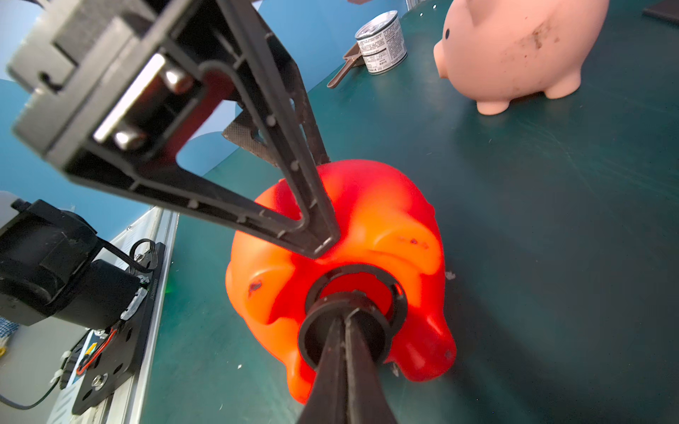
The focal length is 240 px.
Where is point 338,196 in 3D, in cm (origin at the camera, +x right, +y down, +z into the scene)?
(0.0, -0.2, 10.6)

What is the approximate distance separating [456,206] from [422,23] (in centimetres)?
48.9

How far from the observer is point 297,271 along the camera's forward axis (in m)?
0.098

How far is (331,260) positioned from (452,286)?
0.100m

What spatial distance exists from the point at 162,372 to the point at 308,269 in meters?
0.228

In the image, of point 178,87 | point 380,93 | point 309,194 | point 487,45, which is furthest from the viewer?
point 380,93

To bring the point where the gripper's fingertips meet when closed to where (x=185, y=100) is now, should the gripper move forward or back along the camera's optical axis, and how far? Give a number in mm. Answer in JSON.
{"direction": "back", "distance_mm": 28}

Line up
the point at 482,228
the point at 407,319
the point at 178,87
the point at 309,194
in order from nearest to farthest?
the point at 178,87
the point at 309,194
the point at 407,319
the point at 482,228

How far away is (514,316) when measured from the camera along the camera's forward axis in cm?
13.1

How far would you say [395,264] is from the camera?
0.100m

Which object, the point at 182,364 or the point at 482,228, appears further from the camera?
the point at 182,364

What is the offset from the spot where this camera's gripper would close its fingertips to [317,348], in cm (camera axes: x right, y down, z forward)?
(-0.9, 0.5, 0.0)

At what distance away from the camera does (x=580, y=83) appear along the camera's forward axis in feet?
0.696

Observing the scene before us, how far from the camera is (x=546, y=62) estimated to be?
18.5cm

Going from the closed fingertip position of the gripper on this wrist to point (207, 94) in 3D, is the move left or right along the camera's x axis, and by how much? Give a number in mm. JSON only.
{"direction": "left", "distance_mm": 38}

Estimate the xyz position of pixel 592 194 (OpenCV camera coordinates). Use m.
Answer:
(0.162, -0.003, 0.152)

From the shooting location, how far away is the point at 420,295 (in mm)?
105

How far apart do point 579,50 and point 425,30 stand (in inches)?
14.17

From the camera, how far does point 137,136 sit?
0.064 m

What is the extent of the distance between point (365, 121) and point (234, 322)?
28.4 cm

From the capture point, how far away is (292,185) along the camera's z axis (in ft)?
0.271

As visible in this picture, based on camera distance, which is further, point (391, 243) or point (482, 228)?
point (482, 228)

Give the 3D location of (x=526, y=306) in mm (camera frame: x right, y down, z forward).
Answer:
(104, 54, 131)

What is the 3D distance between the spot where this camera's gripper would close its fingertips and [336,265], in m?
0.026

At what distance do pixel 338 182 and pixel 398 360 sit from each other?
0.086m

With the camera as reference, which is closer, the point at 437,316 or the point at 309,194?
the point at 309,194

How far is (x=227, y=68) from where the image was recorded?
0.064 meters
